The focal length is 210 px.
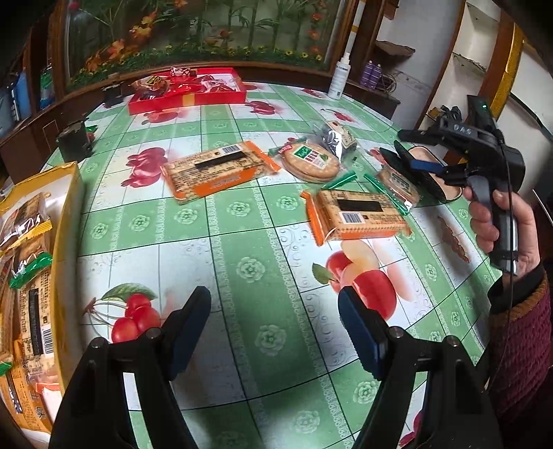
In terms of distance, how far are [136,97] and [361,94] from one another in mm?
1417

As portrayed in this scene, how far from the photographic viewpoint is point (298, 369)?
0.126 metres

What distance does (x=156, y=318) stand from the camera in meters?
0.130

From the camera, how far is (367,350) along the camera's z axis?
7.1 centimetres

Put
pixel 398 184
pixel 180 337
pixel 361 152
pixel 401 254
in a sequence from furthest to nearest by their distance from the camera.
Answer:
pixel 361 152
pixel 398 184
pixel 401 254
pixel 180 337

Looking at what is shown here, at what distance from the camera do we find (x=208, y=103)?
376mm

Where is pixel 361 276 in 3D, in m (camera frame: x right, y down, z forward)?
(0.081, 0.041, 0.184)

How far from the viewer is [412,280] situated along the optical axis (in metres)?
0.190

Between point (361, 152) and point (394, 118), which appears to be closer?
point (361, 152)

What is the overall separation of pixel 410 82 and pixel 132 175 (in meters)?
1.885

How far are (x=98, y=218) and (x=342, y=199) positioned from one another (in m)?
0.262

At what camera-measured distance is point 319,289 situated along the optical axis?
169mm

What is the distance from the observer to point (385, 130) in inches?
17.93

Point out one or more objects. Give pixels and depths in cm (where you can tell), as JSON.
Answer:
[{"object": "red box", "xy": [188, 91], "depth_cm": 33.8}, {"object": "table", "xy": [242, 269], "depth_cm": 16.9}, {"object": "round cracker pack", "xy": [309, 161], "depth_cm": 24.6}, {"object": "yellow box", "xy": [67, 221]}]

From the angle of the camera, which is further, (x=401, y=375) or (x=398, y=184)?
(x=398, y=184)

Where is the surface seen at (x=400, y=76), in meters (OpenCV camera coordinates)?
(1.014, -1.261, 1.139)

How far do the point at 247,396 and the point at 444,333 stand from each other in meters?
0.204

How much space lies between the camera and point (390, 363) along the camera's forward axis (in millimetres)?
56
